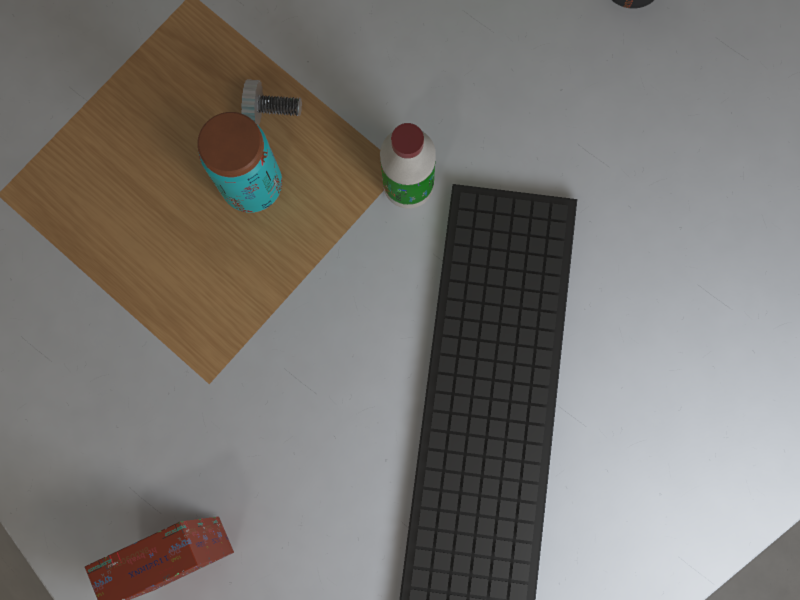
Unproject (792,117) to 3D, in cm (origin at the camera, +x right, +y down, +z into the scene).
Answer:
(41.5, -19.3, 107.7)

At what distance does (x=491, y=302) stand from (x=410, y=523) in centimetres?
23.3

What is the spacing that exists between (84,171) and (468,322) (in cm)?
43.6

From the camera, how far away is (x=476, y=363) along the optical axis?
1.020 metres

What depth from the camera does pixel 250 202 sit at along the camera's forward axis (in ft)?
3.363

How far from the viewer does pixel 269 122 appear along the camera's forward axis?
3.558 ft

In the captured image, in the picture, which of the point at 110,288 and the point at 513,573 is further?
the point at 110,288

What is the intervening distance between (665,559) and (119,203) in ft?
2.175

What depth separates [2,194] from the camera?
1.074 m

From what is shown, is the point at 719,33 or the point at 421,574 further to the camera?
the point at 719,33

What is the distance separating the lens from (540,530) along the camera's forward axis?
989 millimetres

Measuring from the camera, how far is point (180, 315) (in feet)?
3.436

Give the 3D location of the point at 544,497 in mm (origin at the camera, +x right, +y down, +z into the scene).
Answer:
(141, 193, 995)

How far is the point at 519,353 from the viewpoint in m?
1.018

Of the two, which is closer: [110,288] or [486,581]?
[486,581]

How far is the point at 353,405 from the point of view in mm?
1028

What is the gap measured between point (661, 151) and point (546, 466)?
353 millimetres

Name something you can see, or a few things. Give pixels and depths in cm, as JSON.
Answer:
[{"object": "jar", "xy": [239, 161], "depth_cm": 93.9}, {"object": "box", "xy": [159, 559], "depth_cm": 83.5}]
